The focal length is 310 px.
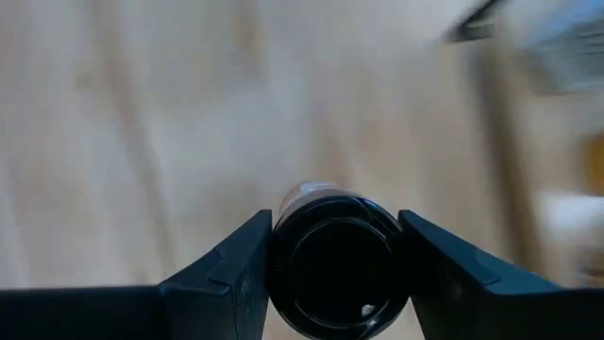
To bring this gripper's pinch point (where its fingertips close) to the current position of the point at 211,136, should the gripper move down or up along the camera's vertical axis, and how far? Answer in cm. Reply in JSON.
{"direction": "up", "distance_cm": 4.2}

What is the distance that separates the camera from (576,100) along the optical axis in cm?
21.2

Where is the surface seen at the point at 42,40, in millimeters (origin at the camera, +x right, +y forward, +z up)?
(-171, 194, 84)

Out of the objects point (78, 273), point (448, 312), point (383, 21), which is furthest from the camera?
point (383, 21)

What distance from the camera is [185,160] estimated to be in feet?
0.677

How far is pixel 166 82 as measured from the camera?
0.678 ft

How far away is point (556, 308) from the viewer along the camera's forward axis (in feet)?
0.140

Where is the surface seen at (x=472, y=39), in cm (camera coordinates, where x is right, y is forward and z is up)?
(13.7, 25.2, 11.0)

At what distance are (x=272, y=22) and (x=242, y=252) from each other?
0.197 meters

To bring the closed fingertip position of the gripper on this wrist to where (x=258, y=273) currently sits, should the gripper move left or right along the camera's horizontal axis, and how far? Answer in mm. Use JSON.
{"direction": "left", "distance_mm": 23}

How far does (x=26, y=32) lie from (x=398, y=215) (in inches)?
9.88

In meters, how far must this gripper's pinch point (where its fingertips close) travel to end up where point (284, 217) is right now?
0.024

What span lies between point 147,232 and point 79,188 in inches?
2.00

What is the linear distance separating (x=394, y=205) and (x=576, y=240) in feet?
0.404

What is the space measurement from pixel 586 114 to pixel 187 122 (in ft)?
0.916

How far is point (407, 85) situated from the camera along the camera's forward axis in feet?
0.784

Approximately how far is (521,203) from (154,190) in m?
0.285

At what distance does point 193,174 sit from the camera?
0.207 m

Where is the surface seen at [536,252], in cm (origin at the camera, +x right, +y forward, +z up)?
(19.1, 25.2, -6.8)

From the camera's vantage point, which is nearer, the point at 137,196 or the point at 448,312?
the point at 448,312

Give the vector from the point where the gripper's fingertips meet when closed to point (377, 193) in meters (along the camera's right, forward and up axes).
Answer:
(0.042, 0.121, 0.002)

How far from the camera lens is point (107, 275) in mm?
194

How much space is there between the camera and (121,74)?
20.2 cm

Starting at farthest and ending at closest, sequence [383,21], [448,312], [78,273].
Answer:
[383,21] → [78,273] → [448,312]

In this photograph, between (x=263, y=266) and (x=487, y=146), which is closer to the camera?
(x=263, y=266)

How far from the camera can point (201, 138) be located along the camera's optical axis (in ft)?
0.686

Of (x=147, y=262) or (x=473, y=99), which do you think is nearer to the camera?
(x=147, y=262)
